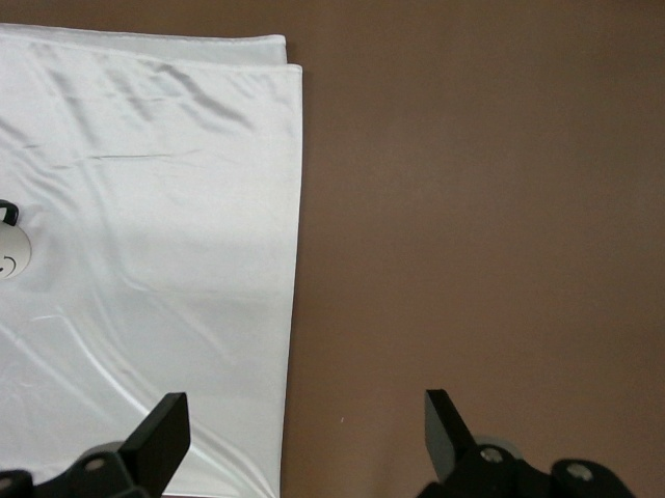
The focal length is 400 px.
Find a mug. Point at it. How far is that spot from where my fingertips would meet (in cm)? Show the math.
Where the fingertips would meet: pixel (308, 396), depth ≈ 16.4 cm
Mug: pixel (10, 254), depth ≈ 55.8 cm
Ahead = object depth - fingertip depth = 55.8 - 16.4 = 39.4 cm
Right of the fingertips ≈ -44.3 cm
Down from the fingertips ≈ -5.4 cm
Straight-line distance = sqrt(ahead^2 + right^2 + down^2) = sqrt(39.4^2 + (-44.3)^2 + (-5.4)^2) = 59.5 cm
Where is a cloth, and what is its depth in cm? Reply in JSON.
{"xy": [156, 208], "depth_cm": 58.7}
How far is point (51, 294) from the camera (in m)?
0.599
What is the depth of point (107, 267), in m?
0.595
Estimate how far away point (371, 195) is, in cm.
59.2
